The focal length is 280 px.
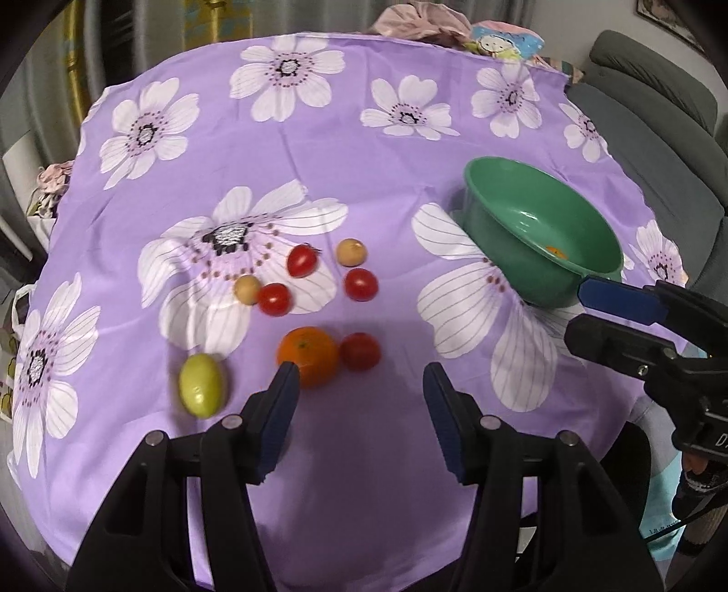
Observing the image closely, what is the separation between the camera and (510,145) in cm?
57.7

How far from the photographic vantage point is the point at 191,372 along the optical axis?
15.6 centimetres

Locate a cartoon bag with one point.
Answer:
(505, 41)

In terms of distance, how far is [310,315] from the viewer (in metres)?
0.229

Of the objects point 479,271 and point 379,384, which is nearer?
point 379,384

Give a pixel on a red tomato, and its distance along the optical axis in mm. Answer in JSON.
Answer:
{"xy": [361, 350], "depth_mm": 190}

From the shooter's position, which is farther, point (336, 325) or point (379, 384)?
point (336, 325)

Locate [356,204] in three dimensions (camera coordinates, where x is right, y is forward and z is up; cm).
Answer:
(-1.0, 28.0, 9.7)

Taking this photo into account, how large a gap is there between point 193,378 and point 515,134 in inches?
33.28

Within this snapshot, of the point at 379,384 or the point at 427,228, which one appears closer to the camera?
the point at 379,384

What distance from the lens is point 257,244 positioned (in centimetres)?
25.0

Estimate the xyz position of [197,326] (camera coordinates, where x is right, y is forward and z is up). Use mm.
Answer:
(-139, 202, -24)

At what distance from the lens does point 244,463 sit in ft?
0.208

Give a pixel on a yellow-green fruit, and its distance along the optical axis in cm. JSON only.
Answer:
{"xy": [202, 385], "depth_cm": 15.4}

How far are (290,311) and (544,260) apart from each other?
0.215 m

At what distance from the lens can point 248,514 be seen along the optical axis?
0.045 meters

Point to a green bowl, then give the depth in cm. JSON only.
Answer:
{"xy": [541, 227], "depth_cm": 32.4}

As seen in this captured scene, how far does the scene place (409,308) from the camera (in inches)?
9.46

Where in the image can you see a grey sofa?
[659, 119]

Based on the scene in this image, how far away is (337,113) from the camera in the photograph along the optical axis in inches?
19.45

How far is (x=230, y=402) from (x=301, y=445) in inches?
2.38

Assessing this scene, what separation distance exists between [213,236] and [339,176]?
7.71 inches
